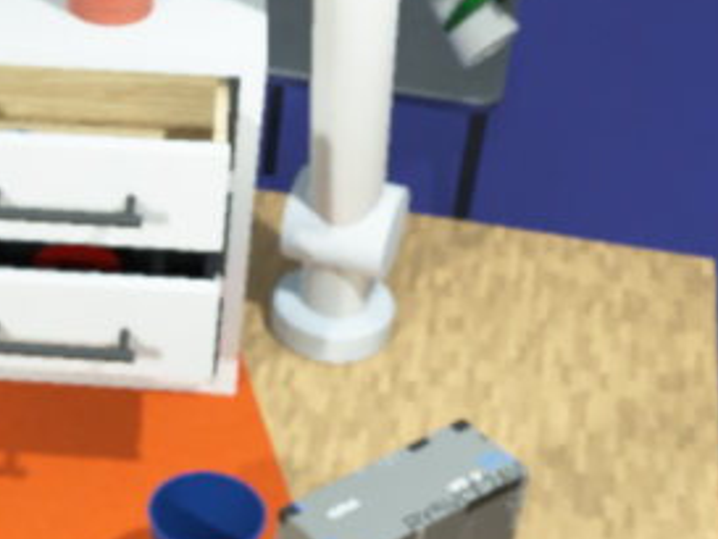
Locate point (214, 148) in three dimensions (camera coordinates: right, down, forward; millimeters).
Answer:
(-102, -86, 1245)

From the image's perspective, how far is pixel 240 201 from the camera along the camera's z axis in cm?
139.3

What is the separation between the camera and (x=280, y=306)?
5.140ft

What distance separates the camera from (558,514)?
4.732ft

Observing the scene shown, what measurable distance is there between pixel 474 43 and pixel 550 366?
44.2 cm

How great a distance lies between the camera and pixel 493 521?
1.157 meters

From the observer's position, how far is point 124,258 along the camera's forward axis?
1.445 metres

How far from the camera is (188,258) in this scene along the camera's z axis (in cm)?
145.4

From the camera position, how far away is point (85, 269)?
1.416 m

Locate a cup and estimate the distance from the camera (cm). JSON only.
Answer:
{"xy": [474, 27], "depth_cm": 189.2}

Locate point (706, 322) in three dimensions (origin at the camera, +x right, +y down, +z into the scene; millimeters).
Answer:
(312, 49, 1673)

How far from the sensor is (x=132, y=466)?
4.671ft
